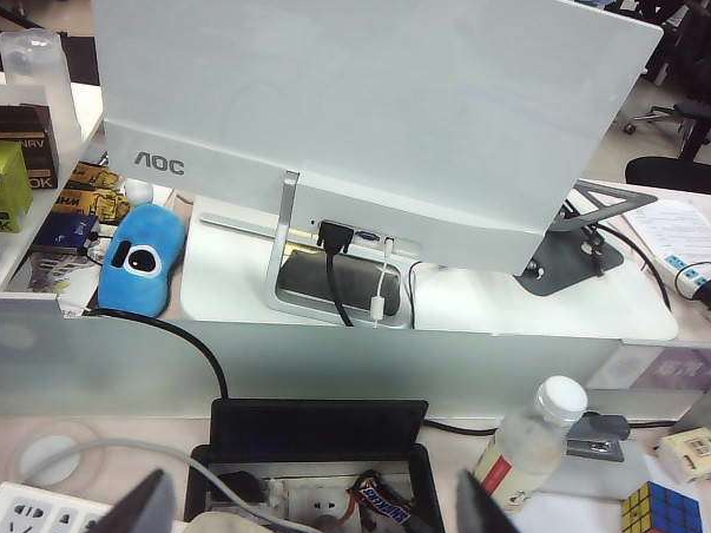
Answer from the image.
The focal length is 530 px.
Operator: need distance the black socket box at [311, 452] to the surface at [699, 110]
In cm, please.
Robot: 189.0 cm
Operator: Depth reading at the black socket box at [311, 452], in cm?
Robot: 60.1 cm
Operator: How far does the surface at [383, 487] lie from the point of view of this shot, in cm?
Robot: 60.1 cm
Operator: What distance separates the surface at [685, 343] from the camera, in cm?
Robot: 60.1 cm
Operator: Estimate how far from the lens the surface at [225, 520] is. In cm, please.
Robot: 43.7 cm
